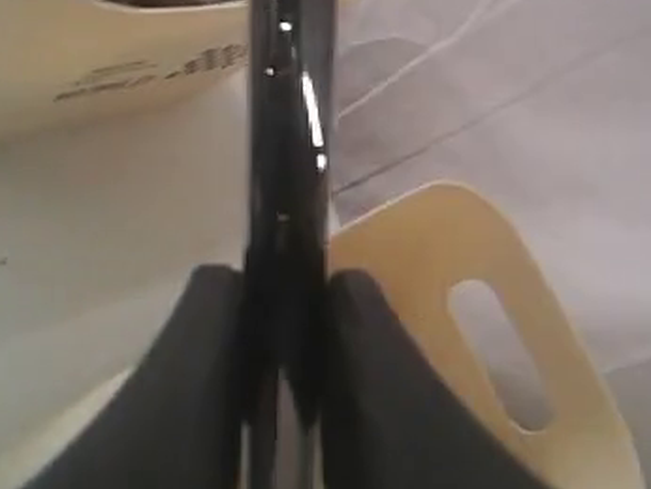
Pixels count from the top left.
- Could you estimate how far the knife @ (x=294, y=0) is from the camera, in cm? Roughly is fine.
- It's about 11 cm away.
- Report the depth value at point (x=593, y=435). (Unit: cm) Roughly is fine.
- 41 cm, roughly.
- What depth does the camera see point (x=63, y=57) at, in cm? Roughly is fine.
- Close to 35 cm.
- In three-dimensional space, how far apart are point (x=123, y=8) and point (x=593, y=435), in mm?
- About 265 mm apart.
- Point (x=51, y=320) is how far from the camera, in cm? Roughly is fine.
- Looks like 43 cm.
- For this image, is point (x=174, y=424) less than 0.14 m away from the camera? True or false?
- True.
